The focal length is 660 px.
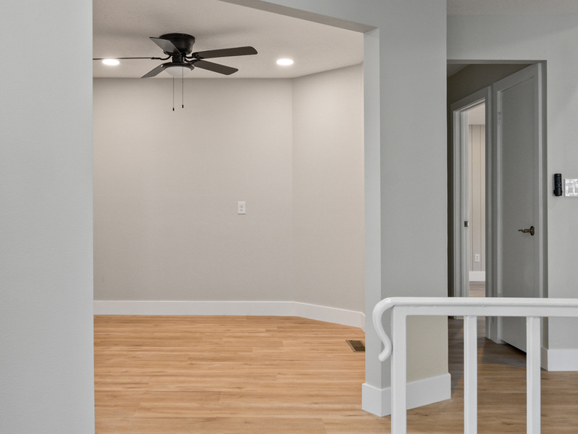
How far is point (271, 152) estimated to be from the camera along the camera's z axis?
6.44m

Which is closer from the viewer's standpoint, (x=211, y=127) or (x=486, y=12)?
(x=486, y=12)

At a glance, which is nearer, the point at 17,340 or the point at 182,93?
the point at 17,340

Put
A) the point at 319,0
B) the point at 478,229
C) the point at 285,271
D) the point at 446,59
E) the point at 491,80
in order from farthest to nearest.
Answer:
the point at 478,229
the point at 285,271
the point at 491,80
the point at 446,59
the point at 319,0

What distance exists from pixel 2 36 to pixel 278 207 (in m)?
4.41

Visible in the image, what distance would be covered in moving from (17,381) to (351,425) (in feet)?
5.52

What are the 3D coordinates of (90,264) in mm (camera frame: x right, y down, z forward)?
(-745, 176, 2415)

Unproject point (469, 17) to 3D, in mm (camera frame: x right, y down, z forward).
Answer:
(1181, -1325, 4506)

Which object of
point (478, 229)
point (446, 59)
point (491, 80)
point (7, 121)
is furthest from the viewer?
point (478, 229)

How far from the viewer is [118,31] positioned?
4.78m

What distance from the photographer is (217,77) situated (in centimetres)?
625

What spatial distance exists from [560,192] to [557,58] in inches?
34.9

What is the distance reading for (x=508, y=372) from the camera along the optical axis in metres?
4.46

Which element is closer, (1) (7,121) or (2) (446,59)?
(1) (7,121)

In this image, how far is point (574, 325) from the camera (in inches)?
178

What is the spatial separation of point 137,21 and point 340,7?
1.77m

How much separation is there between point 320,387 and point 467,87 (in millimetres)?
3156

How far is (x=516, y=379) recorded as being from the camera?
4.26 metres

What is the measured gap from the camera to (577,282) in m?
4.49

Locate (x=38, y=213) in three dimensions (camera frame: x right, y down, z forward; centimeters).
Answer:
(-88, -1, 226)

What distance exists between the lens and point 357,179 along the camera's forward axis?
5946 mm

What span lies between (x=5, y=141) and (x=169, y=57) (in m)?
3.23

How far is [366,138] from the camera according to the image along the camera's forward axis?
146 inches
